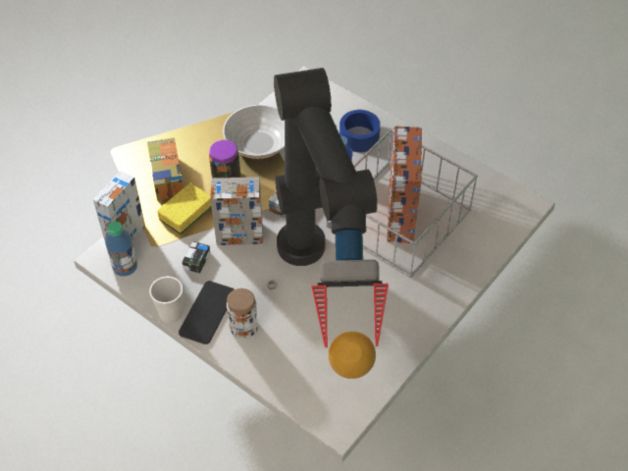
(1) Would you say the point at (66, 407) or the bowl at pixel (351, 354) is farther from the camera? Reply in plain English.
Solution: Depth comparison of the point at (66, 407) and the bowl at pixel (351, 354): the farther is the point at (66, 407).
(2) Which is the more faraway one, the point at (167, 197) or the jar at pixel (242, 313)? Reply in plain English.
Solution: Measured from the camera, the farther of the point at (167, 197) and the jar at pixel (242, 313) is the point at (167, 197).
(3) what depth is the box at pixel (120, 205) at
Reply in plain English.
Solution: Along the camera's viewing axis, the box at pixel (120, 205) is 2.09 meters out.
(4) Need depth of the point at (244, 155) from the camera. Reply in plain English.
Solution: The point at (244, 155) sits 2.31 meters from the camera.
